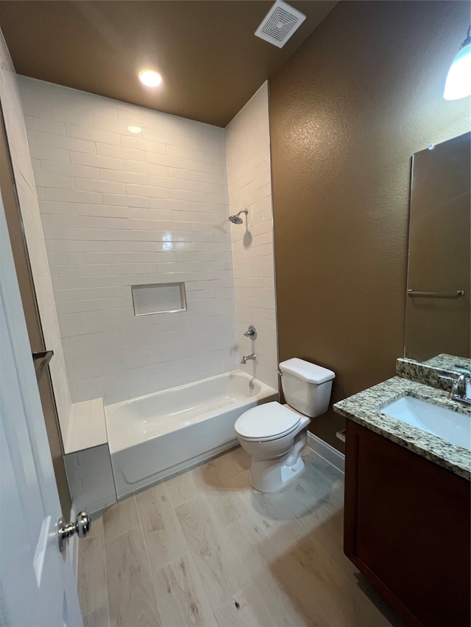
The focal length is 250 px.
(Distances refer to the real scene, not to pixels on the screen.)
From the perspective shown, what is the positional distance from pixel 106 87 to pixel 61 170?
689mm

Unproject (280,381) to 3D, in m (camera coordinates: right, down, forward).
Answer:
(0.39, 0.60, 2.24)

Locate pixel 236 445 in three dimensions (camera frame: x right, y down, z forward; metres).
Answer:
(0.01, 1.10, 2.11)

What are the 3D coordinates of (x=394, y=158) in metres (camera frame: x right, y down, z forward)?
(0.79, -0.77, 1.26)

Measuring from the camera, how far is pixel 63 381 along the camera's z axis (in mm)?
1834

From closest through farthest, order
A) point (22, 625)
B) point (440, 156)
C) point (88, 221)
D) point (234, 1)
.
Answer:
1. point (22, 625)
2. point (440, 156)
3. point (234, 1)
4. point (88, 221)

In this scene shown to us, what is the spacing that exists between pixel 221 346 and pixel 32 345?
1.72 m

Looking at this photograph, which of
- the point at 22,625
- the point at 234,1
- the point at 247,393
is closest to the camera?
the point at 22,625

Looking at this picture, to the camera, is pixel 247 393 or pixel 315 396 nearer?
pixel 315 396

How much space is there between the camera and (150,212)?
222cm

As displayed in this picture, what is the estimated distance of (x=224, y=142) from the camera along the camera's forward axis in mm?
2484

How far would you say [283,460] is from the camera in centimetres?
170

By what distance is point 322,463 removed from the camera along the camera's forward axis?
1868 millimetres

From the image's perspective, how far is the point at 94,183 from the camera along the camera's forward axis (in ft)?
6.56

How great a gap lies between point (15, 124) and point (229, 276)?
1839 mm

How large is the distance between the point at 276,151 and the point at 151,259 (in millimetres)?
1336

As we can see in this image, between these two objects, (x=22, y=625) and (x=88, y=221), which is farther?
(x=88, y=221)

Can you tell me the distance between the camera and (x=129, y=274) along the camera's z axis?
2.19 meters

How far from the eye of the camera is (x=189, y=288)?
2.46m

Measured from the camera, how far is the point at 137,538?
141 centimetres

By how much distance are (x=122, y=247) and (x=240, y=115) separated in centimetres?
155

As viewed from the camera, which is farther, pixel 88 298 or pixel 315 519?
pixel 88 298

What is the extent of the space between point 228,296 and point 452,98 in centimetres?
203
